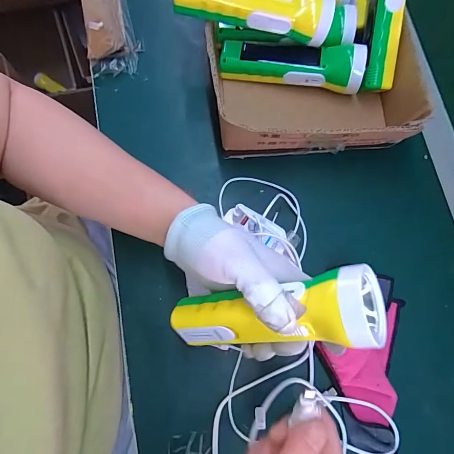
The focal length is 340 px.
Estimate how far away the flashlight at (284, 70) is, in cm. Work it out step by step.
Opposite edges: (218, 66), (365, 69)
True span ≈ 17.6 cm
Span in pixels = √((365 - 218)² + (69 - 66)²) = 147 px
Distance = focal length × true span / span in pixels = 340 × 17.6 / 147 = 40.7 cm
